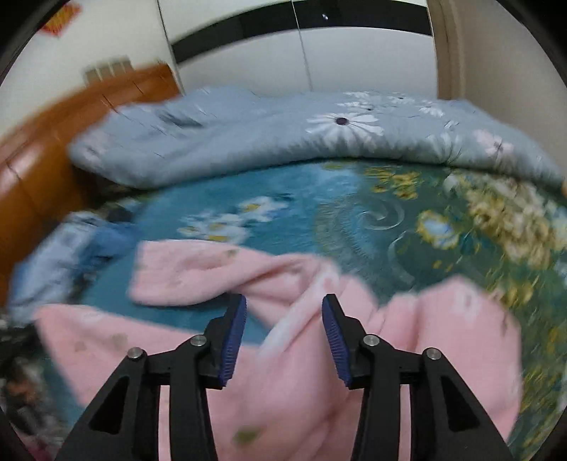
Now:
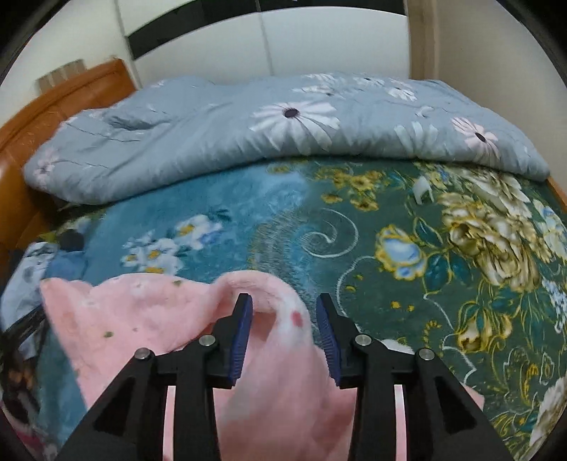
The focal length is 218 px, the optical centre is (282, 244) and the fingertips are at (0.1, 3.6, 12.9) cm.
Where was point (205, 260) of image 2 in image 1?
[272, 229]
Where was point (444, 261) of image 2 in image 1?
[471, 238]
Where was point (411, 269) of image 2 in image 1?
[446, 241]
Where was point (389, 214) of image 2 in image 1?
[426, 202]
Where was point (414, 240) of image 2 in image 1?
[446, 222]
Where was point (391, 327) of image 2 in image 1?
[434, 280]
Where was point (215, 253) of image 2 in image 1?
[282, 224]
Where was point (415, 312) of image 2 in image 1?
[452, 271]
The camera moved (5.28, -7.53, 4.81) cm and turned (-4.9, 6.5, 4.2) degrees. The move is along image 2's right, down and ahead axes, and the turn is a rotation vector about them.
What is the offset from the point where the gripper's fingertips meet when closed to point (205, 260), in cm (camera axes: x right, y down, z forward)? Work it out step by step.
Match in image 1: (272, 229)
Lens distortion: small
Without the rotation = (272, 229) rotated by (4.9, -6.5, -4.2) degrees = (245, 212)
Disparity in y = 212 - 260 = -48 px
Pixels from centre = 212 - 244 = -32 px
Depth = (focal length × move down - pixels from centre × move ahead) / disparity = (218 × (-7.53) - (-32) × 4.81) / (-48) = (-1641.54 - (-153.92)) / (-48) = -1487.62 / (-48) = 31.0 cm
Right of the camera ≈ -11.5 cm
Down from the camera ≈ 2.4 cm
From the fingertips = (right, down, depth) - fingertips = (-11.5, 2.4, 31.0) - (0.1, 3.6, 12.9) = (-11.6, -1.2, 18.1) cm
If I closed now, would that point be between the fingertips? no
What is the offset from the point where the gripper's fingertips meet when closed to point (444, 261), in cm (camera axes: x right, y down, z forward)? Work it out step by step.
Match in image 1: (471, 238)
Lens distortion: too large to triangulate
Estimated depth ≈ 22.8 cm
Right of the camera ≈ 21.3 cm
Down from the camera ≈ 2.2 cm
From the fingertips = (right, down, depth) - fingertips = (21.3, 2.2, 22.8) - (0.1, 3.6, 12.9) = (21.2, -1.4, 9.9) cm
If I closed now, would that point be between the fingertips? no
